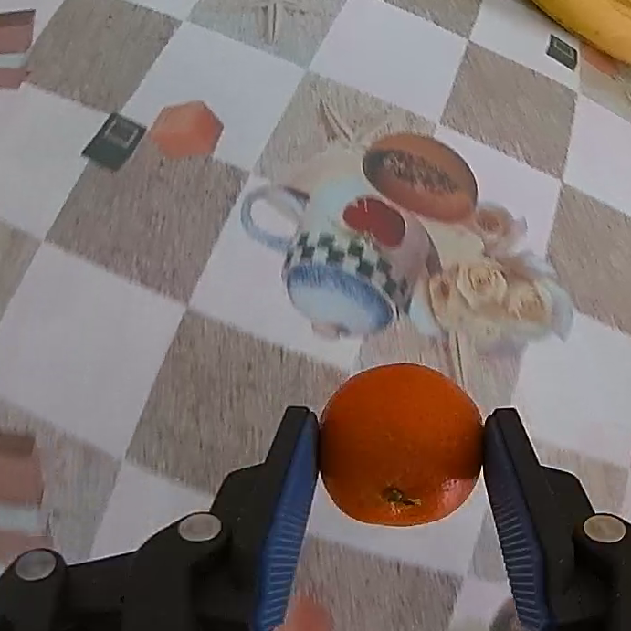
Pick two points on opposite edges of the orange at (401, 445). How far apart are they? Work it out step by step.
True size ≈ 3.8 cm
Edge pixels: (401, 363), (401, 525)
Size in pixels = 525 − 363 = 162 px
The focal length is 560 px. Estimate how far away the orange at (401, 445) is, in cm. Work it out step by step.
Distance from the camera = focal length × true size / size in pixels = 560 × 3.8 / 162 = 13.1 cm
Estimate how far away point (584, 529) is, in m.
0.081
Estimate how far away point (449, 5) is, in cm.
28.8
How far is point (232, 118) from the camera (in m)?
0.231
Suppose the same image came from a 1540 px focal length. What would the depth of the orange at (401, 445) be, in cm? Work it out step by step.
Distance from the camera = focal length × true size / size in pixels = 1540 × 3.8 / 162 = 36.1 cm
